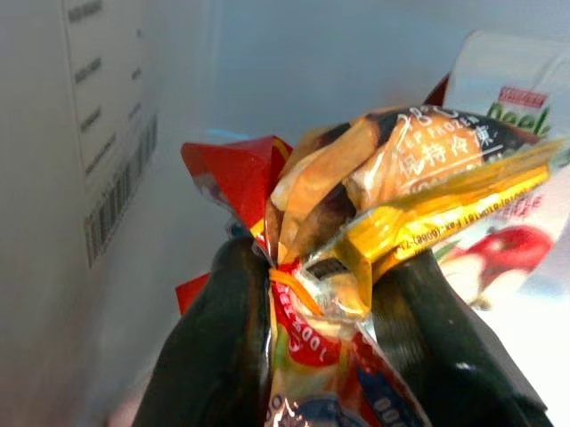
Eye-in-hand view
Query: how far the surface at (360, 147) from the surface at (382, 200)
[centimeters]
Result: 1.3 cm.
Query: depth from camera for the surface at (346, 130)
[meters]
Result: 0.080 m.
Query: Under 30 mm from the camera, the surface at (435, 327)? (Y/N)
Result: N.
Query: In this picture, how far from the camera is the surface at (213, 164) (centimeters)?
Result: 8.2 cm.
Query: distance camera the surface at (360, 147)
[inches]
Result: 2.9 in.
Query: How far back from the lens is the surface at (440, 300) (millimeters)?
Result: 63 mm.
